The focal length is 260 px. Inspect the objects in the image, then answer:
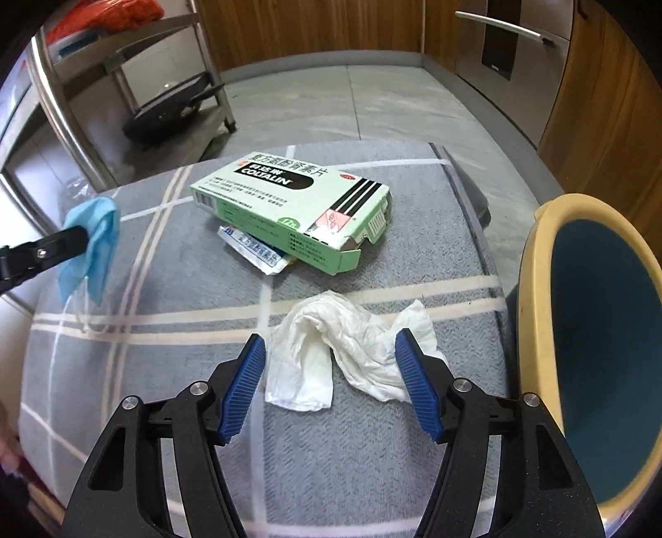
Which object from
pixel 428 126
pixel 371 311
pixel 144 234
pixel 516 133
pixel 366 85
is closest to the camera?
pixel 371 311

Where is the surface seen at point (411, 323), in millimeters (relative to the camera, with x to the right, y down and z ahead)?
(39, 25, 122)

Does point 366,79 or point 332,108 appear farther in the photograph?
point 366,79

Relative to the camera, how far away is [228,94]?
3.241 feet

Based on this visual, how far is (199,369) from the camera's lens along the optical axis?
127mm

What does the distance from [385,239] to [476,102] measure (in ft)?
2.968

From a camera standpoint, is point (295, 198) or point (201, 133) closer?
point (295, 198)

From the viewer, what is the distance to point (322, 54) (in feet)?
3.298

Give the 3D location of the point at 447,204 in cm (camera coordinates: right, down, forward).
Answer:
(8.4, -5.1, 16.7)

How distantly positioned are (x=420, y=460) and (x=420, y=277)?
100mm

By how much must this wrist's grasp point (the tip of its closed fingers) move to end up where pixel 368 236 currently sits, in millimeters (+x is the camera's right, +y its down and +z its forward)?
(19, -57, 9)

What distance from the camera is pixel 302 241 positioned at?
0.131 meters

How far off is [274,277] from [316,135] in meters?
0.627

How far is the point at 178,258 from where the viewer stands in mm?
171

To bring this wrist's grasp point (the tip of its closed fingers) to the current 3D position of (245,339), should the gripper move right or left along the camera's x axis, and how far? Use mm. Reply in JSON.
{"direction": "left", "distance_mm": 49}

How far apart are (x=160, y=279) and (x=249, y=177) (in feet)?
0.336

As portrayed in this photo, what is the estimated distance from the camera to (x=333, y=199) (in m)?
0.146

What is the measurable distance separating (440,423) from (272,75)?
1.549m

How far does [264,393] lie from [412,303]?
0.091 m

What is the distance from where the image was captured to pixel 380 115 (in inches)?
27.23

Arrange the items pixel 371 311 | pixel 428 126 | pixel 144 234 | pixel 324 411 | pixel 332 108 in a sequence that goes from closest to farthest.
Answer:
1. pixel 324 411
2. pixel 371 311
3. pixel 144 234
4. pixel 428 126
5. pixel 332 108

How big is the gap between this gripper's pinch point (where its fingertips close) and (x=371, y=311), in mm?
27

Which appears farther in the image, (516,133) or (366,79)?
(366,79)

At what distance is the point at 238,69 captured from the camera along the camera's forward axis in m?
1.045

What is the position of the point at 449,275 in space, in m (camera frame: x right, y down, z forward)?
(0.069, 0.001, 0.139)

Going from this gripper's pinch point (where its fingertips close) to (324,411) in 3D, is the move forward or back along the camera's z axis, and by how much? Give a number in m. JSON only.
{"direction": "back", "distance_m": 0.018}

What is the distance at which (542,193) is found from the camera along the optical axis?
439mm
